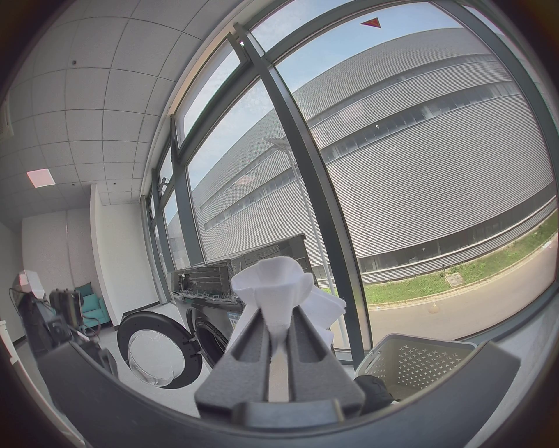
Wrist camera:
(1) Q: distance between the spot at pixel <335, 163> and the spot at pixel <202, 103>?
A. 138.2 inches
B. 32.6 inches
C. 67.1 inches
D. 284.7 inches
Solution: C.
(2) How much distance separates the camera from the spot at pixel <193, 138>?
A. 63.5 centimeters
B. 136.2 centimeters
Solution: B.
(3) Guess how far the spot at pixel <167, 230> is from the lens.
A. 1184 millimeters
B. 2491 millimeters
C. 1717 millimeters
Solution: B.
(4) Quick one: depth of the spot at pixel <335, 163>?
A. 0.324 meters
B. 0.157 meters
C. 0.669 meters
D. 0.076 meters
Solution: C.
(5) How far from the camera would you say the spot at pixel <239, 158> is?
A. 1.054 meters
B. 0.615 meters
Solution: A.
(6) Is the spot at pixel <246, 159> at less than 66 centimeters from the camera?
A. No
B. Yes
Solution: A.
